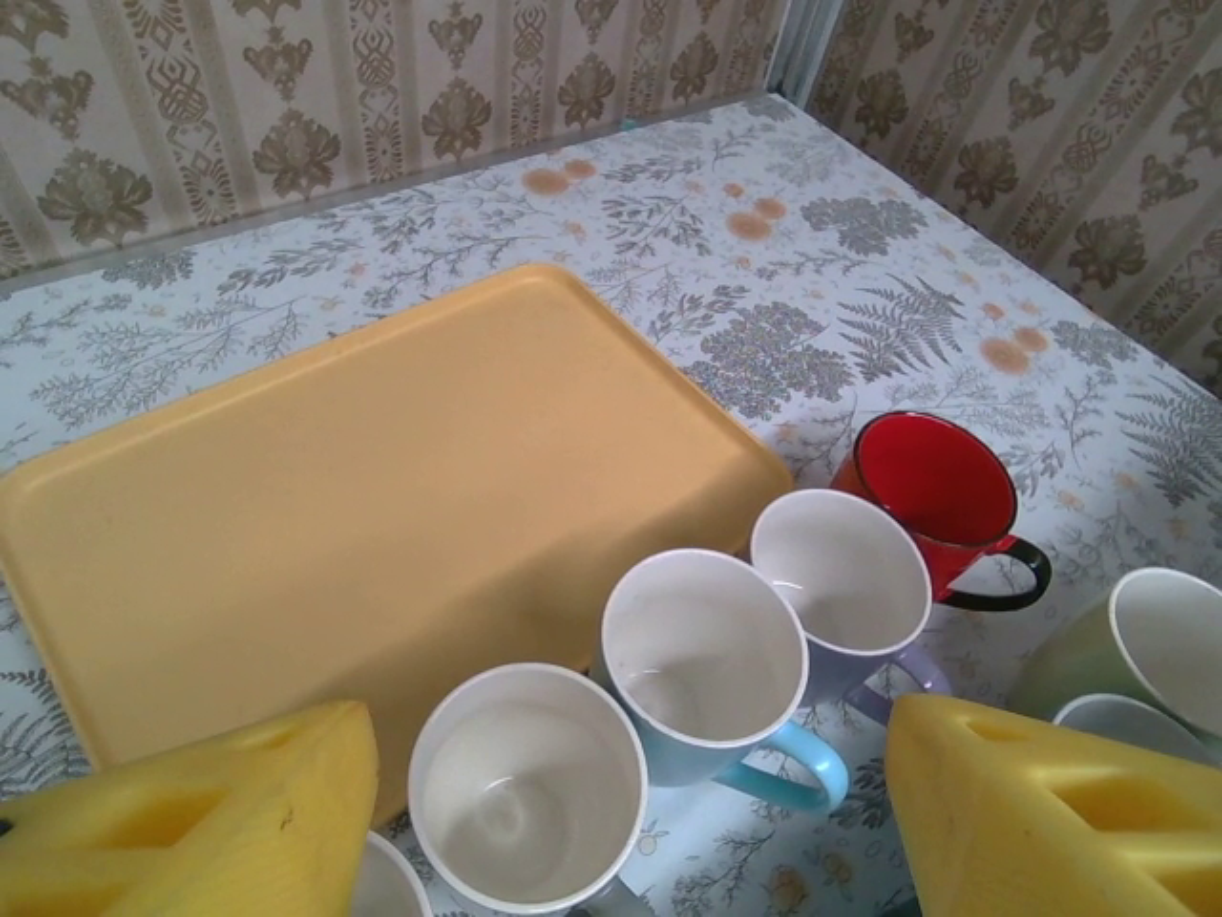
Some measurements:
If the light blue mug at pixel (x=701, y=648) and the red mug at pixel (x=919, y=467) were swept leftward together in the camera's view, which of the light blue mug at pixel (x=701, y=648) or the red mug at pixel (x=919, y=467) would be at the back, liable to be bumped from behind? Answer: the red mug
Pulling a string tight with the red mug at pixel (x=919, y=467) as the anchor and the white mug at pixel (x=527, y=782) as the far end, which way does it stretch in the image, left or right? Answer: left
